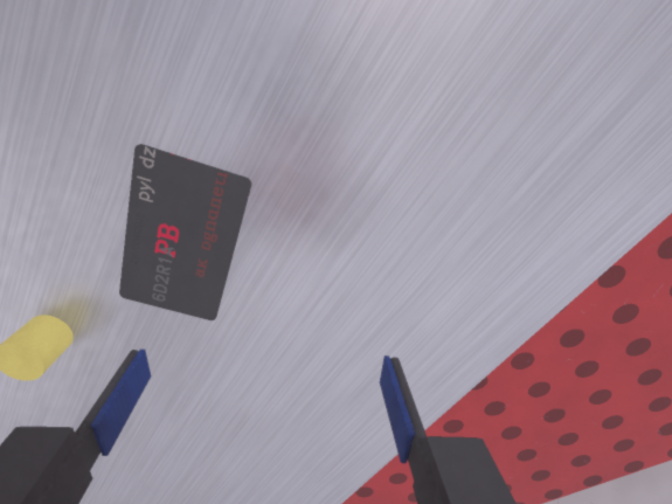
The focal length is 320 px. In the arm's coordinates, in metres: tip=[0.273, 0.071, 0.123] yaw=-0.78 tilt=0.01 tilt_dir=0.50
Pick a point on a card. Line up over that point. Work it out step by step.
Card: at (180, 232)
Where the gripper would land: (279, 266)
Gap right in the image ≈ -0.049 m
Gap up in the image ≈ 0.019 m
Image right, in the arm's axes = (cos(yaw), sin(yaw)) = (cos(-0.78), sin(-0.78)) = (0.711, -0.703)
Image up, in the arm's axes = (-sin(yaw), cos(yaw)) = (0.703, 0.711)
Move = gap right × image right + gap up × image up = -0.049 × (0.711, -0.703) + 0.019 × (0.703, 0.711) = (-0.021, 0.048) m
Goal = tip + move = (0.273, 0.071) + (-0.021, 0.048) = (0.252, 0.119) m
Length of the move = √((-0.021)² + 0.048²) = 0.052 m
Lined up already (within 0.02 m)? 0.052 ≥ 0.02, so no
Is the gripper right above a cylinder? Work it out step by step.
Cylinder: at (33, 347)
Where the gripper would land: (279, 266)
Gap right in the image ≈ -0.125 m
Gap up in the image ≈ -0.039 m
Image right, in the arm's axes = (cos(yaw), sin(yaw)) = (cos(-0.78), sin(-0.78)) = (0.711, -0.703)
Image up, in the arm's axes = (-sin(yaw), cos(yaw)) = (0.703, 0.711)
Move = gap right × image right + gap up × image up = -0.125 × (0.711, -0.703) + (-0.039) × (0.703, 0.711) = (-0.116, 0.060) m
Goal = tip + move = (0.273, 0.071) + (-0.116, 0.060) = (0.157, 0.131) m
Length of the move = √((-0.116)² + 0.060²) = 0.131 m
Lined up (within 0.02 m)? 0.131 ≥ 0.02, so no
